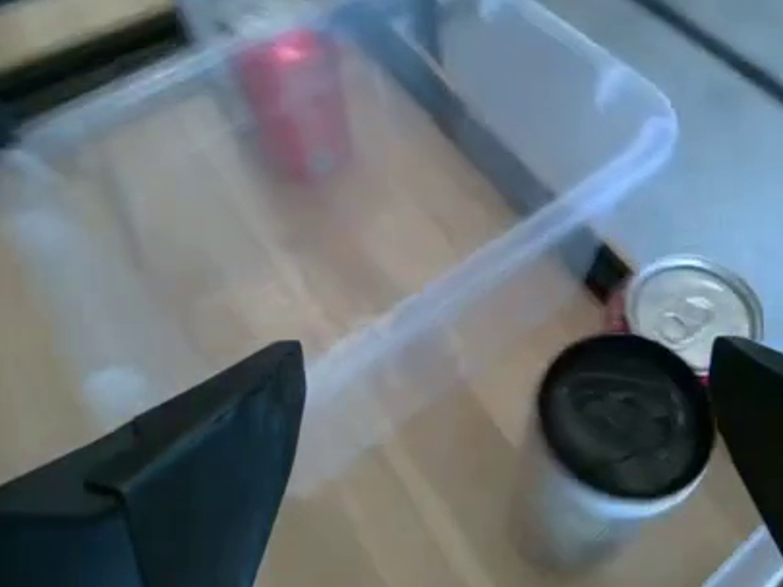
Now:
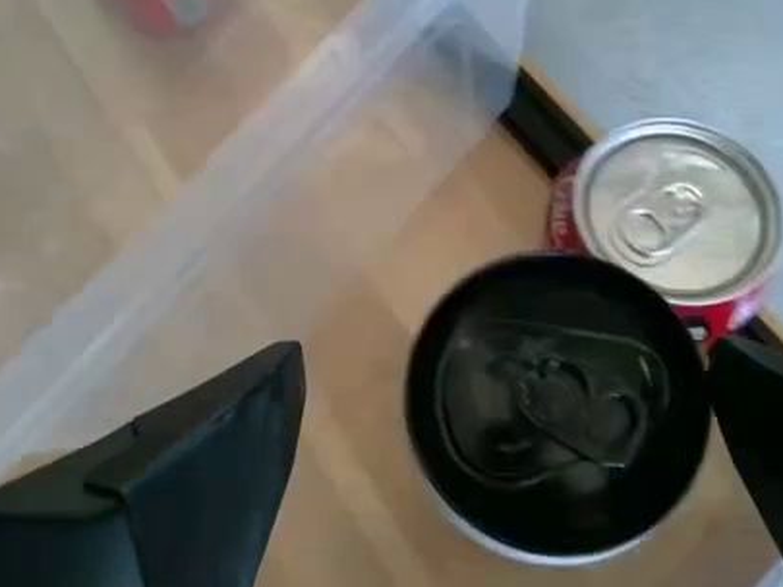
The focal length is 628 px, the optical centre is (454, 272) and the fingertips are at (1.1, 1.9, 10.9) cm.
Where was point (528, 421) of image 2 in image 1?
[601, 433]
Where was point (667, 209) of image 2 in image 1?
[688, 313]
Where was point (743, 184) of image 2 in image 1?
[738, 299]
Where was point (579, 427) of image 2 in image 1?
[631, 437]
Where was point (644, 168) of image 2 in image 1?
[673, 287]
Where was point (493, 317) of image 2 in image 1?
[582, 375]
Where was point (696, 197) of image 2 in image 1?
[707, 306]
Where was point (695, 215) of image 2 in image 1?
[706, 318]
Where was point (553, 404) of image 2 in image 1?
[616, 424]
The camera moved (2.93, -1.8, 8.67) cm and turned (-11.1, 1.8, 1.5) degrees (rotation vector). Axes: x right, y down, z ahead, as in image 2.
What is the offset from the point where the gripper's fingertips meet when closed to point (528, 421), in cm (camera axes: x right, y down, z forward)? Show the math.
Same point in image 1: (601, 433)
Lens distortion: small
Corrected for the turn = (601, 433) rotated by (11.1, -1.8, -1.5) degrees = (579, 304)
Parallax in y = 304 - 421 = -117 px
Pixels from centre = 304 - 272 = 32 px
Depth = (focal length × move down - pixels from centre × move ahead) / parallax = (628 × (-1.8) - 32 × 8.67) / (-117) = (-1130.4 - 277.44) / (-117) = -1407.84 / (-117) = 12.0 cm
Right of the camera = (x - centre x) × depth / focal length = (528 - 454) × 12.0 / 628 = 1.4 cm
Down from the camera = (y - centre y) × depth / focal length = (421 - 272) × 12.0 / 628 = 2.8 cm
Offset = (right, down, depth) - fingertips = (1.4, 2.8, 12.0) - (1.1, 1.9, 10.9) = (0.3, 0.9, 1.1) cm
Would the fingertips close on that exact spot? maybe
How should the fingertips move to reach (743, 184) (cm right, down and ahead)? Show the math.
Same point in image 1: (738, 299)
Lens distortion: small
Corrected for the turn = (738, 299) rotated by (11.1, -1.8, -1.5) degrees = (717, 170)
Parallax in x = 717 - 743 = -26 px
Pixels from centre = 717 - 454 = 263 px
Depth = (focal length × move right - pixels from centre × move ahead) / parallax = (628 × 2.93 - 263 × 8.67) / (-26) = (1840.04 - 2280.21) / (-26) = -440.17 / (-26) = 16.9 cm
Right of the camera = (x - centre x) × depth / focal length = (743 - 454) × 16.9 / 628 = 7.8 cm
Down from the camera = (y - centre y) × depth / focal length = (184 - 272) × 16.9 / 628 = -2.4 cm
Offset = (right, down, depth) - fingertips = (7.8, -2.4, 16.9) - (1.1, 1.9, 10.9) = (6.7, -4.3, 6.0) cm
Would the fingertips close on that exact spot? no
